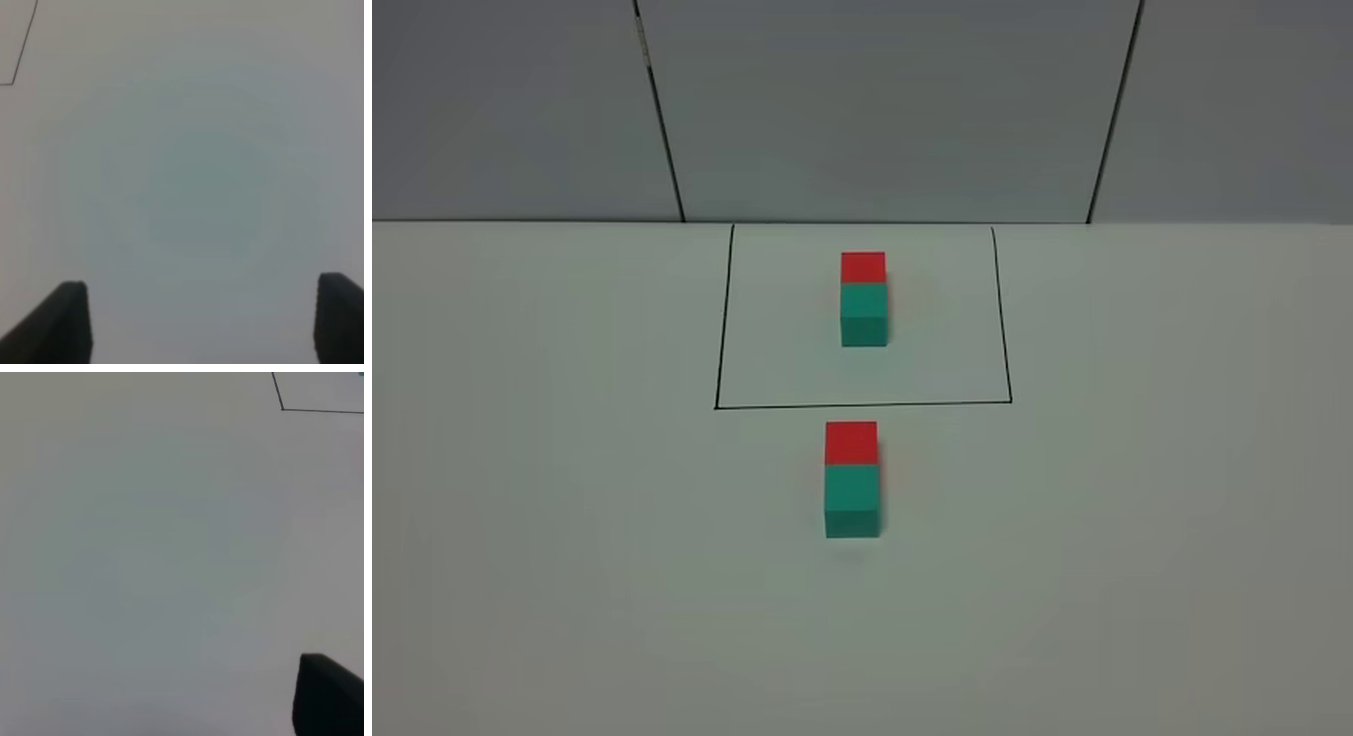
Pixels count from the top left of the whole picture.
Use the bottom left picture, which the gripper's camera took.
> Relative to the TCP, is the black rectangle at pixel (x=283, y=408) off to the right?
yes
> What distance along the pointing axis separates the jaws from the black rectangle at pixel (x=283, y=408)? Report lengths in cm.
The approach-axis offset between the TCP and the black rectangle at pixel (x=283, y=408) is 40.1 cm.
